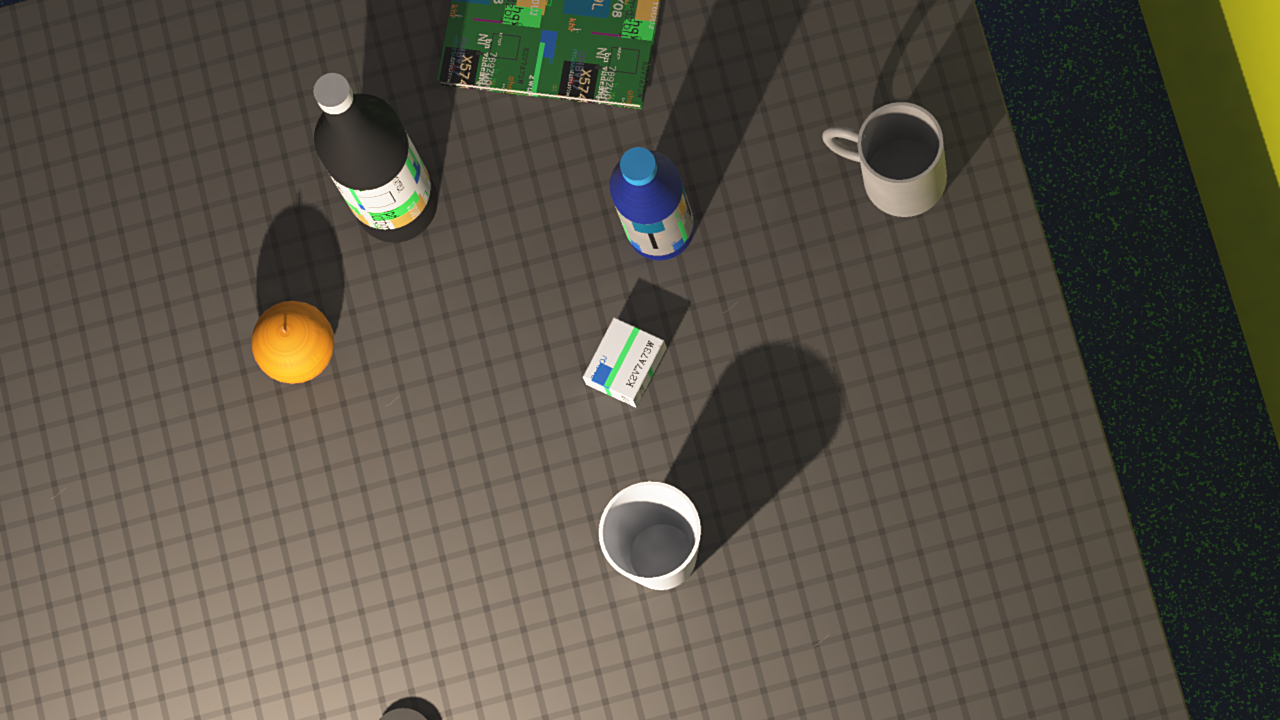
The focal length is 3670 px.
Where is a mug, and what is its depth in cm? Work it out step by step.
Pixel: (897, 157)
Edge pixels: (868, 116), (936, 201)
Apparent span = sqrt((936 - 868)^2 + (201 - 116)^2) = 109 px
True span ≈ 9.9 cm
Distance from the camera = focal length * true span / apparent span = 3670 * 9.9 / 109 = 333.3 cm
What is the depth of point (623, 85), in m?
3.305
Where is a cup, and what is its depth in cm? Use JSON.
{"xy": [651, 534], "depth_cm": 319.7}
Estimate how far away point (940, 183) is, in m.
3.221
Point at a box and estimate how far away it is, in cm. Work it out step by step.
Pixel: (624, 362)
Edge pixels: (608, 394), (641, 330)
Apparent span = sqrt((641 - 608)^2 + (394 - 330)^2) = 72 px
True span ≈ 6.4 cm
Distance from the camera = focal length * true span / apparent span = 3670 * 6.4 / 72 = 326.2 cm
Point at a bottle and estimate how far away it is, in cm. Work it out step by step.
Pixel: (652, 204)
Edge pixels: (618, 214), (684, 192)
Apparent span = sqrt((684 - 618)^2 + (214 - 192)^2) = 70 px
True span ≈ 6.0 cm
Distance from the camera = focal length * true span / apparent span = 3670 * 6.0 / 70 = 314.6 cm
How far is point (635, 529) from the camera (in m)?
3.186
